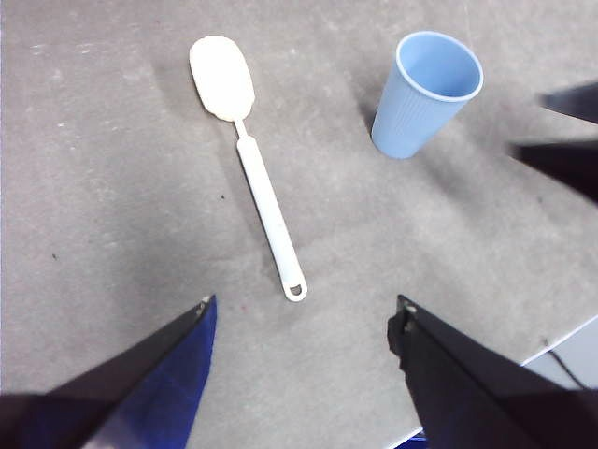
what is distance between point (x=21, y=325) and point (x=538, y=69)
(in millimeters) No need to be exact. 656
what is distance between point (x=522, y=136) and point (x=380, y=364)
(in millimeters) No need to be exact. 339
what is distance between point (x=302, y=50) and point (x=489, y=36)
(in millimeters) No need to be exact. 277
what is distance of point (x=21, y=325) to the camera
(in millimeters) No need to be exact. 316
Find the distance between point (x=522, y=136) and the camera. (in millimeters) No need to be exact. 514
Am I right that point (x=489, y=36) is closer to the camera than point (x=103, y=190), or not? no
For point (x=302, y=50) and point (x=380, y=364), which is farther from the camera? point (x=302, y=50)
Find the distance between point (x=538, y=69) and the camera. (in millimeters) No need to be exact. 581
